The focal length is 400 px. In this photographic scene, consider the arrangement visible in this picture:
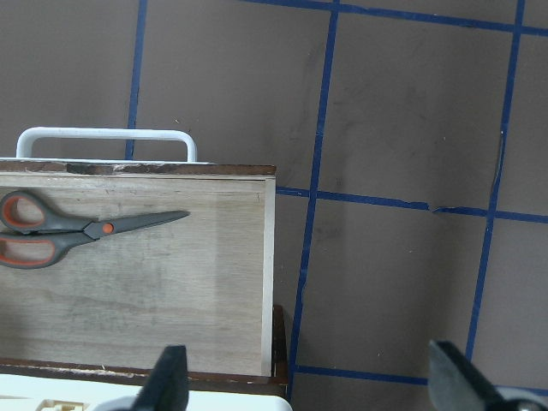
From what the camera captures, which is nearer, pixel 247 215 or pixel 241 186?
pixel 241 186

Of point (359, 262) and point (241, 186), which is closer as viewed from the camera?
point (241, 186)

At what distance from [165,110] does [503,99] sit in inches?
16.95

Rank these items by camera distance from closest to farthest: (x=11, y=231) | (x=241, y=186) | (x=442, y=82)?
1. (x=241, y=186)
2. (x=11, y=231)
3. (x=442, y=82)

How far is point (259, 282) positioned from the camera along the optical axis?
40.2 centimetres

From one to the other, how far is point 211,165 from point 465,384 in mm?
265

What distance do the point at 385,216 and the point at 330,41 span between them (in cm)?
23.3

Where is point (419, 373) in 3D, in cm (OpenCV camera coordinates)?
(19.5, 22.5, 53.6)

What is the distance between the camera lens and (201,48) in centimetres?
50.1

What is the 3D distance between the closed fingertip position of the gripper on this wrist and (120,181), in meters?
0.257

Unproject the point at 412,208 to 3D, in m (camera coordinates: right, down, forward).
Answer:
(0.178, 0.002, 0.518)

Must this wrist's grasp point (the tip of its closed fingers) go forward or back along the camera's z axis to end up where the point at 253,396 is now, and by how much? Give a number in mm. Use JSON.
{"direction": "forward", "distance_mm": 154}

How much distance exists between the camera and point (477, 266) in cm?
52.4

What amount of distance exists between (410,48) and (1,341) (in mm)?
568

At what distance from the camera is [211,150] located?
1.678 feet

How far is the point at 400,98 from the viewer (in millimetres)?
506

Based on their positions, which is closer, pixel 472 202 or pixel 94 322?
pixel 94 322

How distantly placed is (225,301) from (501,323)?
38.0 cm

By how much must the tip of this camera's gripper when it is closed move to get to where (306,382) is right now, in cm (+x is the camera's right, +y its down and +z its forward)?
(3.0, 17.9, 37.7)

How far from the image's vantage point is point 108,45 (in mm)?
501

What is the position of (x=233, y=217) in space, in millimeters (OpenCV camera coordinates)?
(-42, 11, 404)

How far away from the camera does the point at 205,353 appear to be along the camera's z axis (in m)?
0.402

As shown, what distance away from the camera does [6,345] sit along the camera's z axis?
1.307ft

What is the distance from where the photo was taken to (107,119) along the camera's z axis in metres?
0.508

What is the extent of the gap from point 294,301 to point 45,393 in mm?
303

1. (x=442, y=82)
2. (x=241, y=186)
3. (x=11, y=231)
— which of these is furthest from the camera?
(x=442, y=82)

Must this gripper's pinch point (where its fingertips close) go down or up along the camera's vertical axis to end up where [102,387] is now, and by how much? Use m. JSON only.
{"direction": "down", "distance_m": 0.084}
